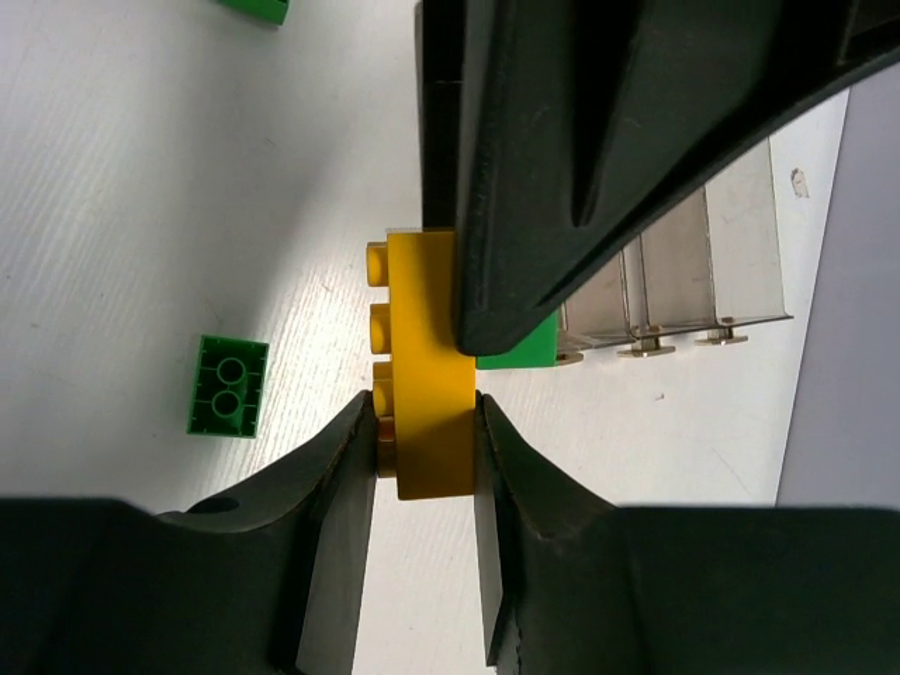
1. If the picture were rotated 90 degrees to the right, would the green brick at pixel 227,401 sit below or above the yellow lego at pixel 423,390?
Above.
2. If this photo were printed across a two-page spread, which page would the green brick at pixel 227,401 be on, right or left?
Left.
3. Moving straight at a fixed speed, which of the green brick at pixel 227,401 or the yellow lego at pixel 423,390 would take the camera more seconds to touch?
The green brick.
